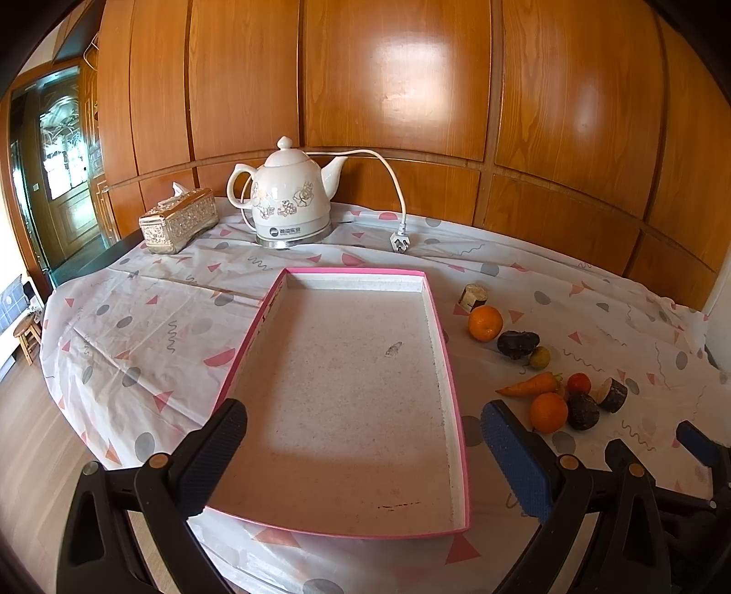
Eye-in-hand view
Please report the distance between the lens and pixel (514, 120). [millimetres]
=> It's about 356 millimetres away.
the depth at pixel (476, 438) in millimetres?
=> Maybe 210 millimetres.
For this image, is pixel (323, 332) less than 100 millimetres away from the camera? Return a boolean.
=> False
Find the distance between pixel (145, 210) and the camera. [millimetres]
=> Somewhere near 794 millimetres.
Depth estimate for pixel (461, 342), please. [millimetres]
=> 301 millimetres or so.
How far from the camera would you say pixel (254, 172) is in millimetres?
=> Roughly 441 millimetres.
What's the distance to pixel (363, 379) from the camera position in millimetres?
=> I'd say 257 millimetres.
